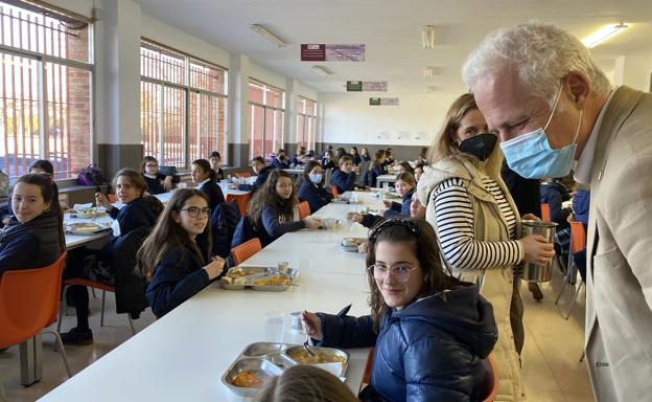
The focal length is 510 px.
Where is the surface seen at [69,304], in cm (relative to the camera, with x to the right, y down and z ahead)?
(-210, 84, 415)

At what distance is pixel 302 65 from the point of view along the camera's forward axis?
41.3ft

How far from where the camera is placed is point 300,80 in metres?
16.0

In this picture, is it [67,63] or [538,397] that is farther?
[67,63]

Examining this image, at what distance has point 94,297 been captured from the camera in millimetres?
4480

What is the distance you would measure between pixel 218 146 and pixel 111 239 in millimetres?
7301

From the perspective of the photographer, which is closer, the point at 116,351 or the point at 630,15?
the point at 116,351

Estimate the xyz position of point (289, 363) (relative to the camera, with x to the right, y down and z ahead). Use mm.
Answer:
(-112, 504, 1568)

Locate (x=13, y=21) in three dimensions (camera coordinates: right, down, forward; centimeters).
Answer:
(-341, -195, 552)

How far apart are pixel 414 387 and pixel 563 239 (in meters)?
4.42

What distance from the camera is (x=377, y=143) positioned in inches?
784

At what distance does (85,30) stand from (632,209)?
7188mm

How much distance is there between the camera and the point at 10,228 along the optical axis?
2854 mm

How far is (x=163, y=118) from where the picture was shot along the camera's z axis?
28.9ft

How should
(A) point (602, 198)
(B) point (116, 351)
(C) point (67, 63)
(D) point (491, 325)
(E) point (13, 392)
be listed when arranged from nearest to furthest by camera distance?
(A) point (602, 198)
(D) point (491, 325)
(B) point (116, 351)
(E) point (13, 392)
(C) point (67, 63)

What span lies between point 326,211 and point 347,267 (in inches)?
93.3

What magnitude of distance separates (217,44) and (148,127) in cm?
259

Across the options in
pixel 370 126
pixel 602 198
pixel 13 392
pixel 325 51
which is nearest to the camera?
pixel 602 198

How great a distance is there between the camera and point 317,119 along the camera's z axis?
19.8 m

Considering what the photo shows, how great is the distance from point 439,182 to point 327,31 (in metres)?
7.25

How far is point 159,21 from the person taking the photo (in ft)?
26.5

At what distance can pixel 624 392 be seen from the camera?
0.88 meters

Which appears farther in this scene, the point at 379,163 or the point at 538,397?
the point at 379,163
